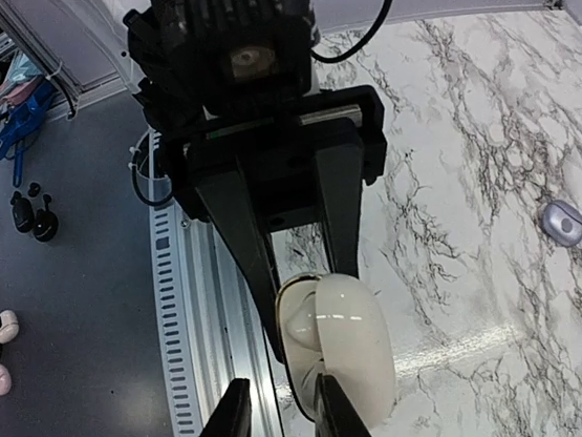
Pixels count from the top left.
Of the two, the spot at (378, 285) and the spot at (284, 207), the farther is the spot at (378, 285).
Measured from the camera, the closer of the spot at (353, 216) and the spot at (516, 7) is the spot at (353, 216).
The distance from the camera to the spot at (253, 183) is 6 inches.
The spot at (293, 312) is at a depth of 4 inches.
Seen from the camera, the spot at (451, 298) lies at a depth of 14 inches.
